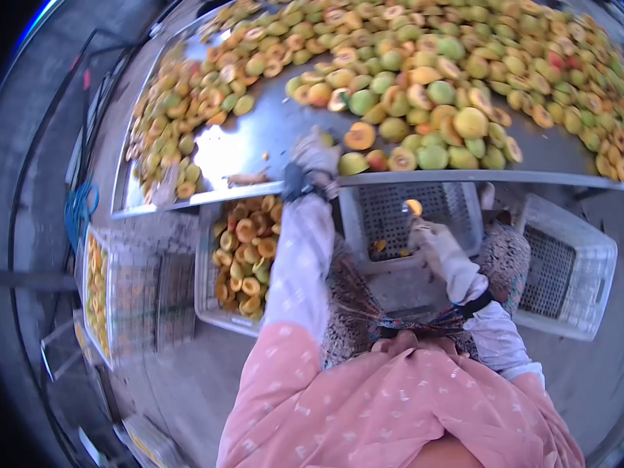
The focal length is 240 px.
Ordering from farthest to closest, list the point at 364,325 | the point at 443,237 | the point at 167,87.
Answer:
the point at 167,87 > the point at 364,325 > the point at 443,237

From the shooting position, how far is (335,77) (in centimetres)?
48.6

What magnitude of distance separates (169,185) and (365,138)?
0.510m

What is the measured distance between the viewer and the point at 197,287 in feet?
2.503

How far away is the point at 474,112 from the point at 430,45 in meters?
0.264

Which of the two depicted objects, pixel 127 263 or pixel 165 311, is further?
pixel 165 311

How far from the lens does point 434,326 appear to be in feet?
1.400

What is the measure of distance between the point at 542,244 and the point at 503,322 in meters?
0.704

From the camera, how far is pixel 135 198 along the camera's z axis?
29.70 inches

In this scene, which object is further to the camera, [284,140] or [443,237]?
[284,140]

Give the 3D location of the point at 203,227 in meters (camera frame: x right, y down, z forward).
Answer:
(-0.381, -0.023, 0.778)

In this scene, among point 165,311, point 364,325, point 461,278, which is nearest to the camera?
point 461,278

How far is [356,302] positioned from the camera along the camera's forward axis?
429 mm

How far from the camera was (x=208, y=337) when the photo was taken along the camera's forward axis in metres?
1.011

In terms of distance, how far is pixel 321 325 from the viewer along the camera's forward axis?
0.970 ft

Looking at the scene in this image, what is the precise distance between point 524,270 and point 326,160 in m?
0.426

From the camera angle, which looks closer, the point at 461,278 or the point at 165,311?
the point at 461,278

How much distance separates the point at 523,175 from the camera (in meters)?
0.327

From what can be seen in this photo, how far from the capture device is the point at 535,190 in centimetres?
55.7

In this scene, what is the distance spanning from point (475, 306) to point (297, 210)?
0.998 feet

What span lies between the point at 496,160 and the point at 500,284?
251 mm

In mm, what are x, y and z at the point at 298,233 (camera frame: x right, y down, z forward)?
(-19, 0, 347)

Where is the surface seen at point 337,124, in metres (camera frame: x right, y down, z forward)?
(0.058, -0.265, 0.538)
